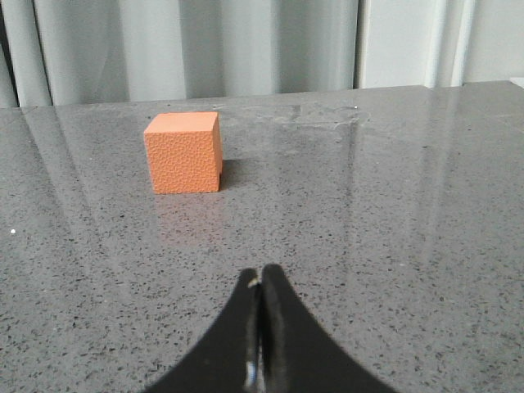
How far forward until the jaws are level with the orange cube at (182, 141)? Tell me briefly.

Roughly 244 mm.

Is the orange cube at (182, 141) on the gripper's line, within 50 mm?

no

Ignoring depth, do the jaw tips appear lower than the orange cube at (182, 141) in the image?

Yes.

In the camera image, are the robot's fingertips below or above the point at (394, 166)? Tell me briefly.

The robot's fingertips appear below the point at (394, 166) in the camera image.

